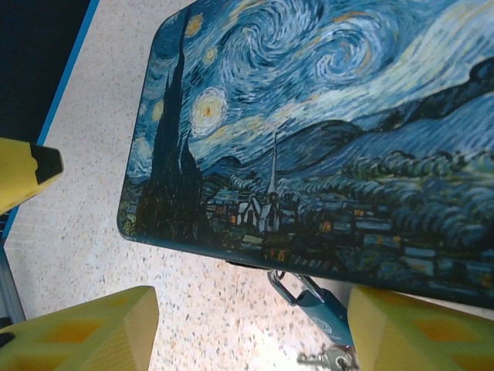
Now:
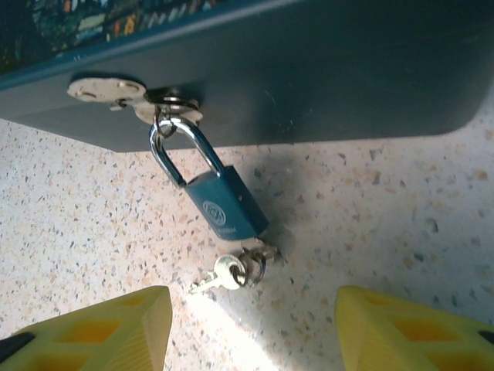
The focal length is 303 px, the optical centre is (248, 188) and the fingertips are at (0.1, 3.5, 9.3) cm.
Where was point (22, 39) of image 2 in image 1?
[198, 226]
